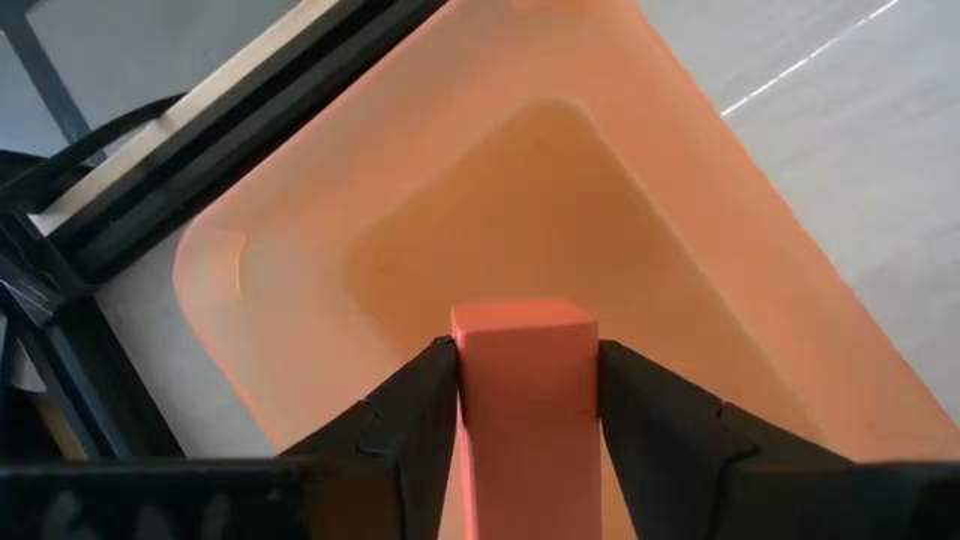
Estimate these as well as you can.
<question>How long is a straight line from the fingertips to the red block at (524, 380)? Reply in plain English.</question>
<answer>The red block at (524, 380) is located 1.3 cm from the end effector's fingertips.</answer>
